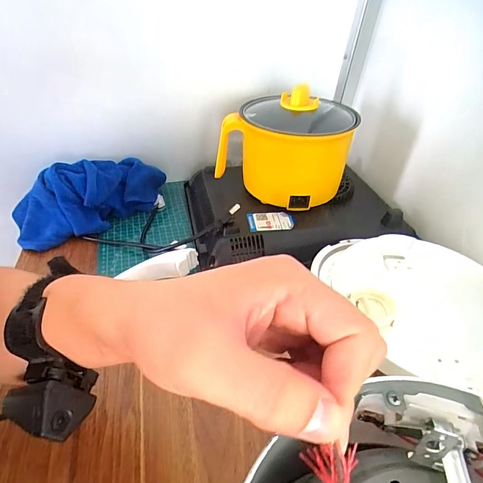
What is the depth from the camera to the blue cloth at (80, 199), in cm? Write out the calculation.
Edges: (13, 220), (163, 173)
Physical span across the line of sight ≈ 25.8 cm
Span in pixels = sqrt((163 - 13)^2 + (220 - 173)^2) = 157 px
Focal length ≈ 340 px
Distance from the camera = focal length * physical span / span in pixels = 340 * 25.8 / 157 = 55.9 cm
